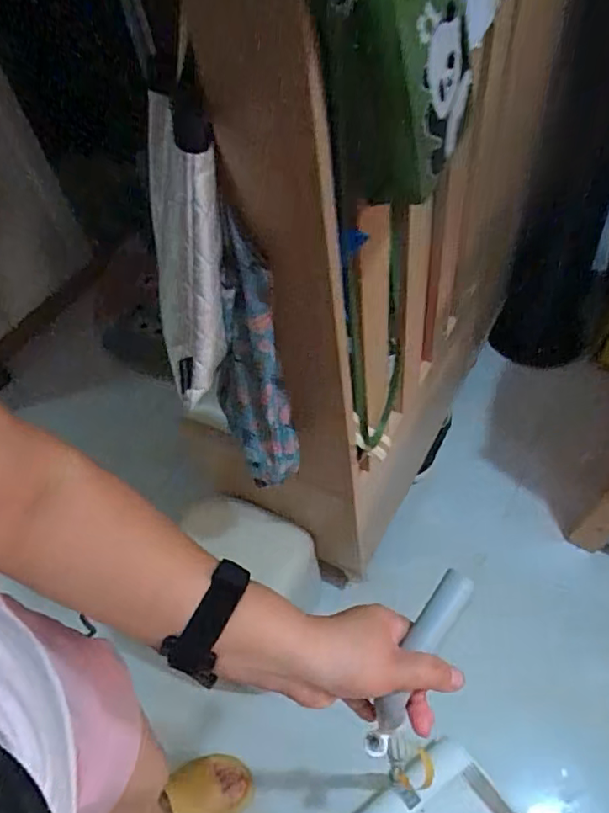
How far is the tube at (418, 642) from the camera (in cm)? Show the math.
Opposite edges: (461, 574), (378, 730)
Actual size ≈ 12.8 cm
Apparent size = √((461 - 378)² + (730 - 574)²) = 177 px
Focal length ≈ 560 px
Depth = focal length · actual size / apparent size = 560 · 12.8 / 177 = 40.5 cm
